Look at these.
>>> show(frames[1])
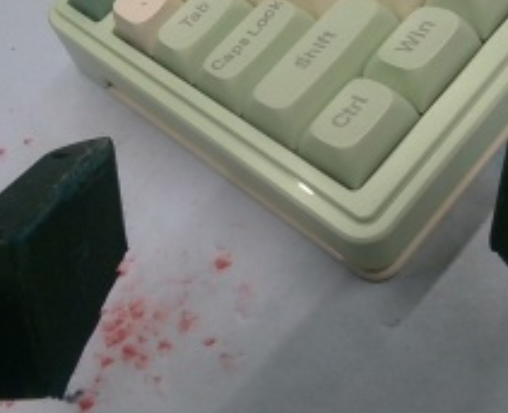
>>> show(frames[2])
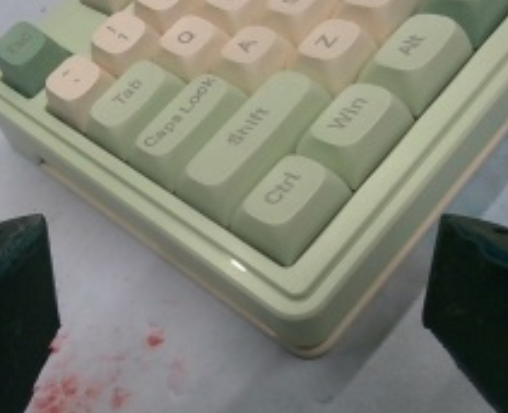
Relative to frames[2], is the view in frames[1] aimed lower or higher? Lower.
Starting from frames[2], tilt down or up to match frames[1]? Down.
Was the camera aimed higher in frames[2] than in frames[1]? Yes.
